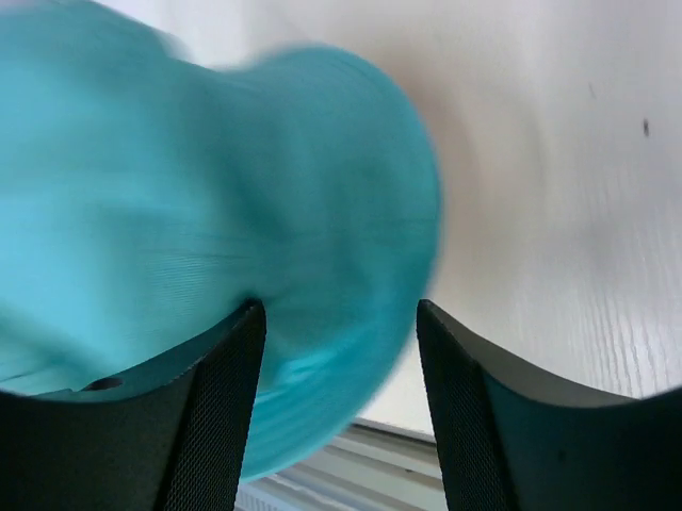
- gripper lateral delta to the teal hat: left: 2 inches
